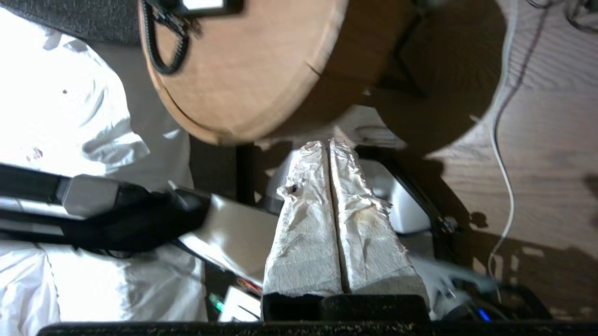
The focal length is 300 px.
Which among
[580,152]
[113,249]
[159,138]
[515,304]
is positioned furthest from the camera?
[159,138]

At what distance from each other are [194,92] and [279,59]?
17.4 cm

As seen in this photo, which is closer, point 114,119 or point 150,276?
point 114,119

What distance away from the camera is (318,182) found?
0.092 metres

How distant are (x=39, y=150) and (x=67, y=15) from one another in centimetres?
33.6

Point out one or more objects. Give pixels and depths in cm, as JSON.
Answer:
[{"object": "table", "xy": [262, 70], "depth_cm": 36.9}]

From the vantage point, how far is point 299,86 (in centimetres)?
33.7

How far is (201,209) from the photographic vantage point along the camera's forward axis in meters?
0.377

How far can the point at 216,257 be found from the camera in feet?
1.266

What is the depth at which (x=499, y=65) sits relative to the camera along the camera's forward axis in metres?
0.702

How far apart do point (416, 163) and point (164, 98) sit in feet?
2.239

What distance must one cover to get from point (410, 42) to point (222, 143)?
2.084 ft

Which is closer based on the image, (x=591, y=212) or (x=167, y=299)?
(x=591, y=212)

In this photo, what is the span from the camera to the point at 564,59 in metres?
0.634

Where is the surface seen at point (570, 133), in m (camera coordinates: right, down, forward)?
(0.598, -0.080, 0.651)

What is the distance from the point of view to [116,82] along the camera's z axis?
729 mm

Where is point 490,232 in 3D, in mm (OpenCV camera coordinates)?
(507, 164, 785)

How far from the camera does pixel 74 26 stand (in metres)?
0.654
